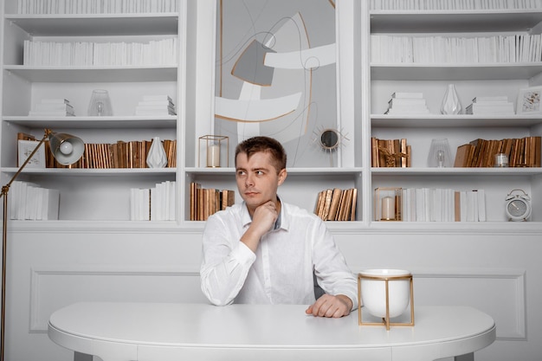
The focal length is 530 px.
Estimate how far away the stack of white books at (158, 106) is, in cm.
349.0
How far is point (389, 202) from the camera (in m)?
3.361
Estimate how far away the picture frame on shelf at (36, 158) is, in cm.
349.0
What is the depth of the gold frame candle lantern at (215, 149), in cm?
357.0
